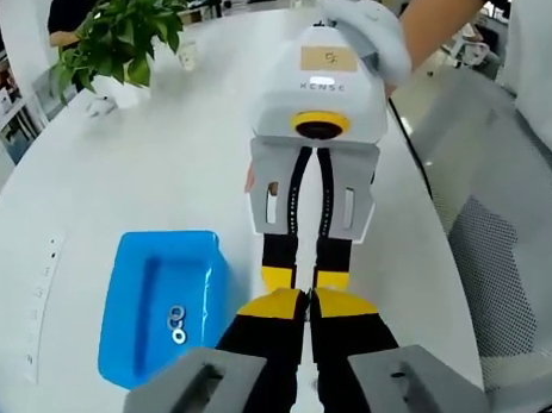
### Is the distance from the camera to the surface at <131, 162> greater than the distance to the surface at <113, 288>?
Yes.

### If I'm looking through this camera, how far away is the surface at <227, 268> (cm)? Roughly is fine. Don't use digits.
Twenty-seven centimetres.

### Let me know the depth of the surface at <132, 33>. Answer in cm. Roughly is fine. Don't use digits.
Thirty-five centimetres.

